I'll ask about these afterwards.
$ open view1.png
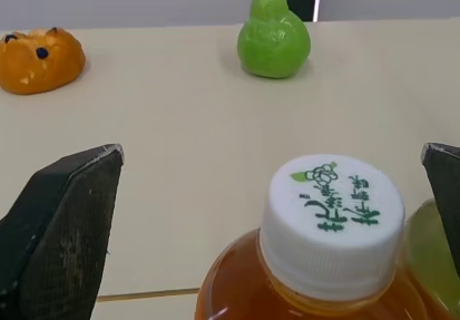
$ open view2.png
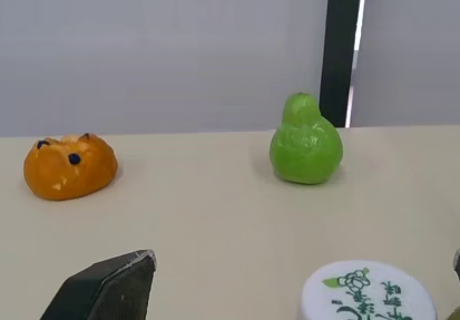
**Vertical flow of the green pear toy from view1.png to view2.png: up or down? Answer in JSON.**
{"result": "down"}

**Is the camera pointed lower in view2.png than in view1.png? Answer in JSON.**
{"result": "no"}

